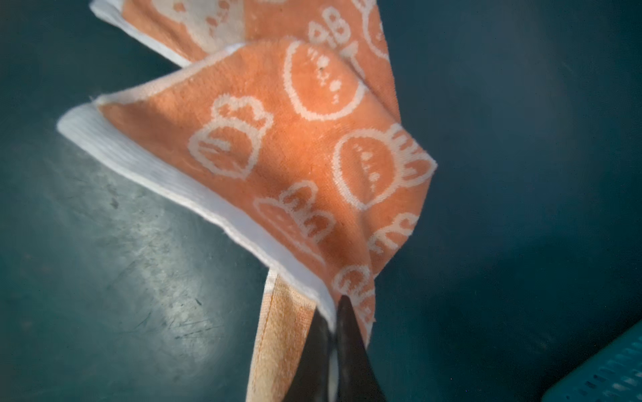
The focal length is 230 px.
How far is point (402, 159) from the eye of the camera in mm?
137

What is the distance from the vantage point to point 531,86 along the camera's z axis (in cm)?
19.8

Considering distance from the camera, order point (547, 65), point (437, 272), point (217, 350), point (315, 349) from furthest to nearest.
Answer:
point (547, 65), point (437, 272), point (217, 350), point (315, 349)

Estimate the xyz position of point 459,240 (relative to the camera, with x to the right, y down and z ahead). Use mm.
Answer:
(113, 39, 185)

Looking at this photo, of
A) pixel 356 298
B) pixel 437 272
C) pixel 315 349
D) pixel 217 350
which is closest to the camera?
pixel 315 349

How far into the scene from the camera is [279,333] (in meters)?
0.115

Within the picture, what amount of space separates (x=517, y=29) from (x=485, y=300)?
0.724 feet

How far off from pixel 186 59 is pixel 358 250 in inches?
5.69

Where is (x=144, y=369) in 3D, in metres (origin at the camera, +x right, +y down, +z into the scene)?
(-0.112, 0.107, 0.142)

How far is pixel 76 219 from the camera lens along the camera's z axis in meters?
0.135

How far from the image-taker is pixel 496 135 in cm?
19.1

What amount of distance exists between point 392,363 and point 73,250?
8.92 inches

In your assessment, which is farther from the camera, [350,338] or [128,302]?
[128,302]

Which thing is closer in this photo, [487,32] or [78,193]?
[78,193]

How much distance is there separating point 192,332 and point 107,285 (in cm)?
5.8

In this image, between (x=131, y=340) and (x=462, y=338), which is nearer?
(x=131, y=340)

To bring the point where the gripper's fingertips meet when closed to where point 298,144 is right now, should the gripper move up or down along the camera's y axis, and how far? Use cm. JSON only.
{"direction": "up", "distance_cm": 7.5}

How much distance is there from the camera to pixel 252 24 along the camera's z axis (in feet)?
0.449

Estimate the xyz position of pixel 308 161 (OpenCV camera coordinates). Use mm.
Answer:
(-8, -15, 130)

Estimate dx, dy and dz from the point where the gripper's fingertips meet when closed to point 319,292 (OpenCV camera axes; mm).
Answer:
(0, -10, 0)

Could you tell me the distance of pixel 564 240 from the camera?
20.5cm

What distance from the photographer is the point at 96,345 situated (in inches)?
5.40

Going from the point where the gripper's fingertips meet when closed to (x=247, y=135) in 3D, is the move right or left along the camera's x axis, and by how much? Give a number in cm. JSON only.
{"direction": "left", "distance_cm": 4.0}

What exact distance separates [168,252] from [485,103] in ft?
0.864

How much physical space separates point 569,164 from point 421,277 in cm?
17.4

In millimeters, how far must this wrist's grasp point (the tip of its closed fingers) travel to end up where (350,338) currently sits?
25

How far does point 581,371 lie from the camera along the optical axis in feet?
0.652
